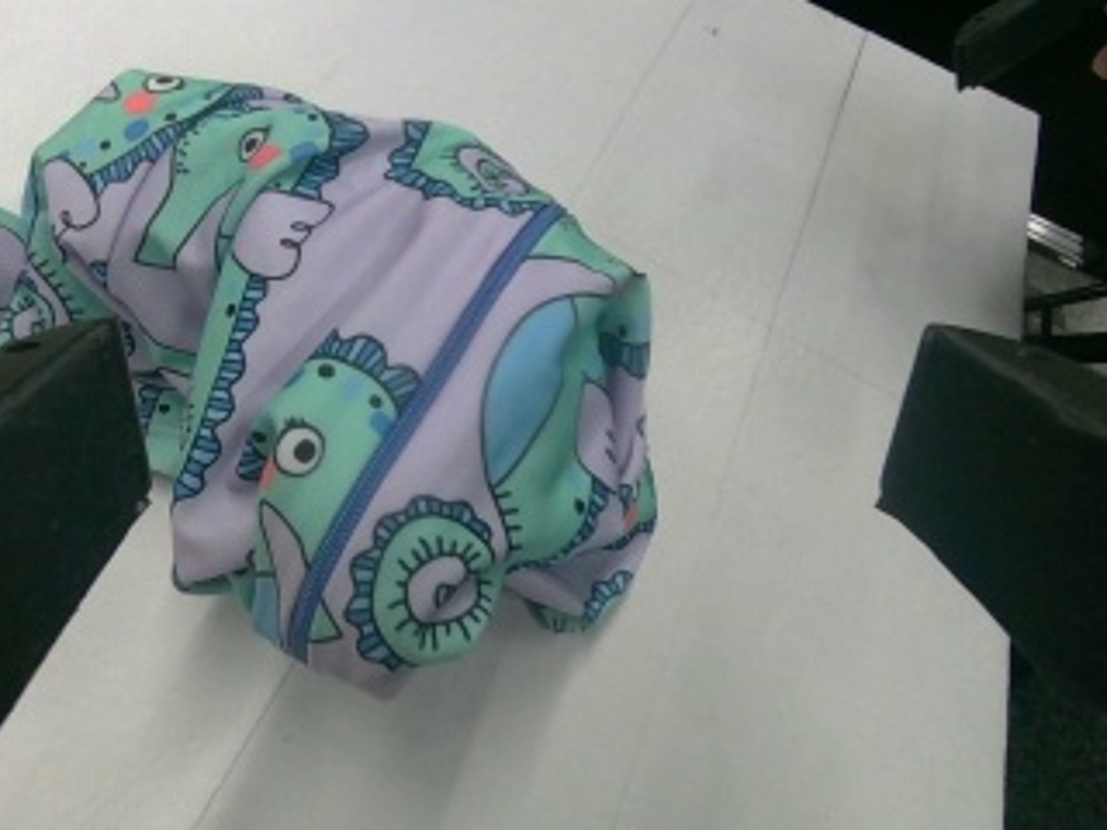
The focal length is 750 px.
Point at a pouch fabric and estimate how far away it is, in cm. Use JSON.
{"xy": [385, 319], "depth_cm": 13.9}
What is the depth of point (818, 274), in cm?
31.3
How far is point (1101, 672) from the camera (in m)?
0.064
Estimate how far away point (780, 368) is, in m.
0.281
